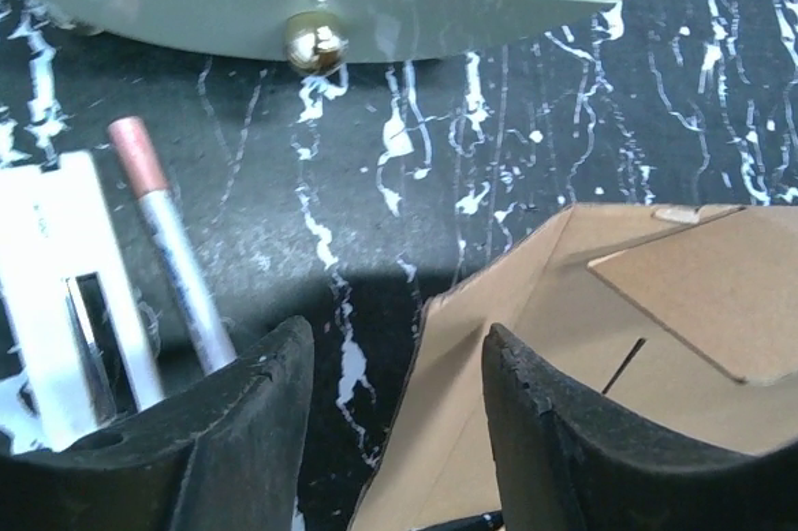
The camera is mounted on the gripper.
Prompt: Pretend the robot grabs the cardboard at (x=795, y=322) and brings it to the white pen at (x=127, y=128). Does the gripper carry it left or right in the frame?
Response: left

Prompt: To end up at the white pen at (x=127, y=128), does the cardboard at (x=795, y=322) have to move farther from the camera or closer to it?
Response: farther

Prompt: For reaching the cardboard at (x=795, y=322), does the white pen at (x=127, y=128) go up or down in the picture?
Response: down

